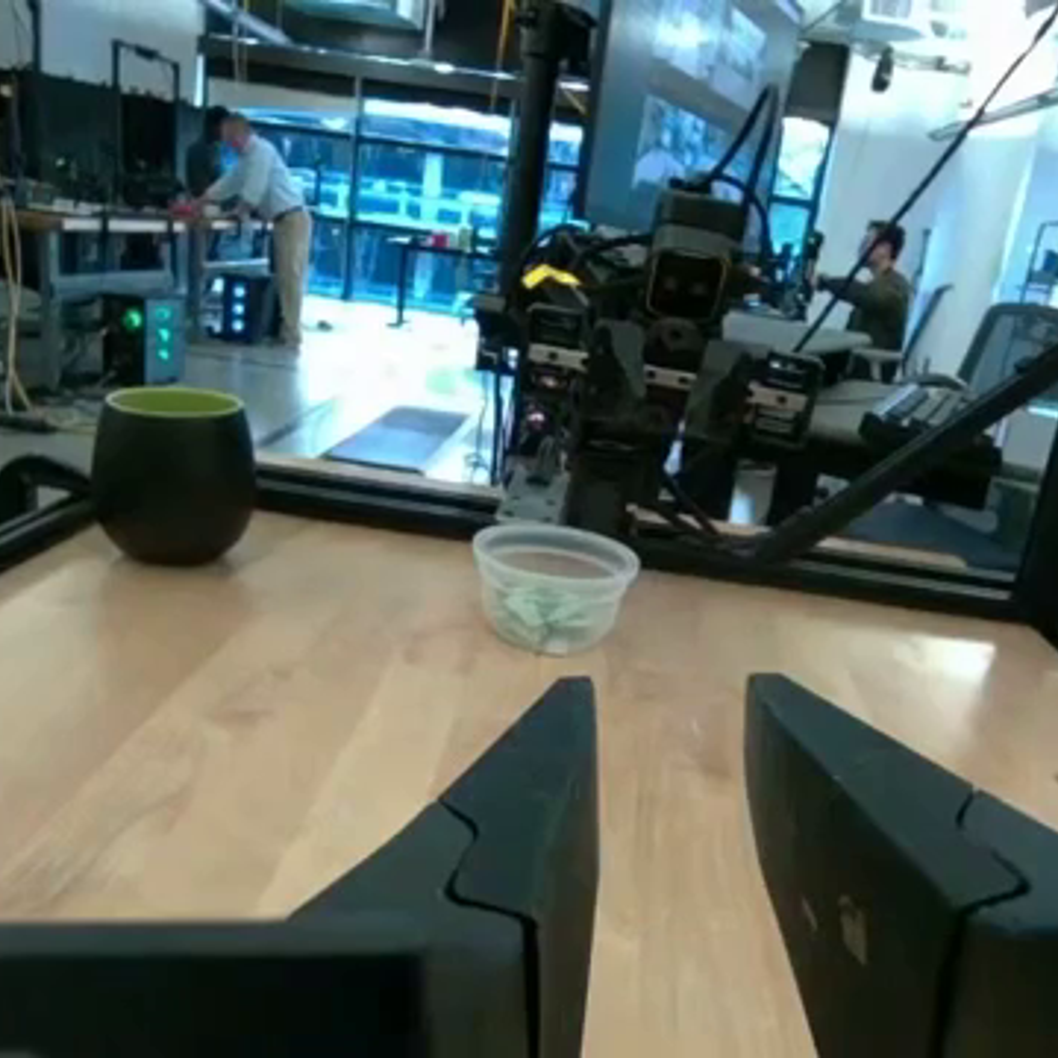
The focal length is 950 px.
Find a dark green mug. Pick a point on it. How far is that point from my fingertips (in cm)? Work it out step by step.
Where the fingertips would meet: pixel (663, 705), depth ≈ 11.0 cm
Dark green mug: pixel (171, 459), depth ≈ 59.0 cm
Forward = object depth − fingertip depth = 59.0 − 11.0 = 48.0 cm
Right of the fingertips ≈ -26.1 cm
Down from the fingertips ≈ -6.8 cm
Straight-line distance = √(forward² + right² + down²) = √(48.0² + (-26.1)² + (-6.8)²) = 55.1 cm
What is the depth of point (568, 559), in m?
0.642
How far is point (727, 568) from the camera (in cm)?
76.3
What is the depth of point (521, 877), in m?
0.062
